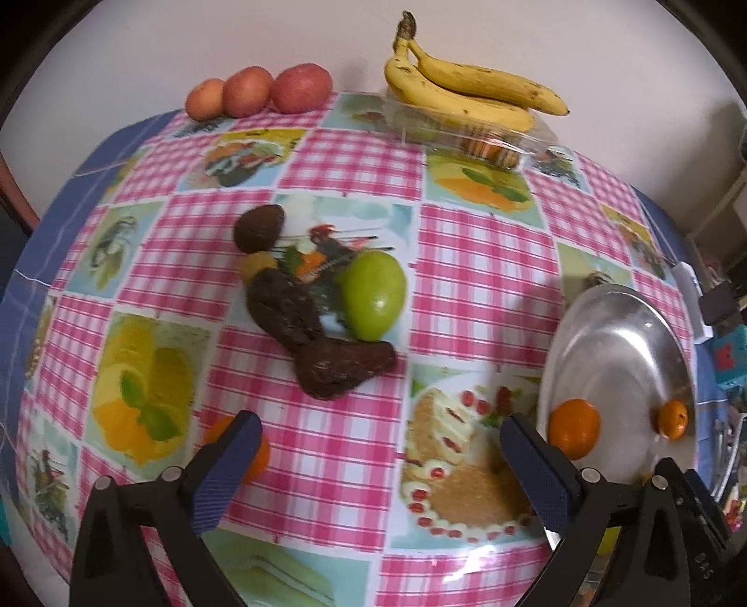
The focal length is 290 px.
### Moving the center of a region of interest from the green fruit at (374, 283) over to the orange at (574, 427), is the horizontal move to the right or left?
right

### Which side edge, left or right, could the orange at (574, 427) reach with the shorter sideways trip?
right

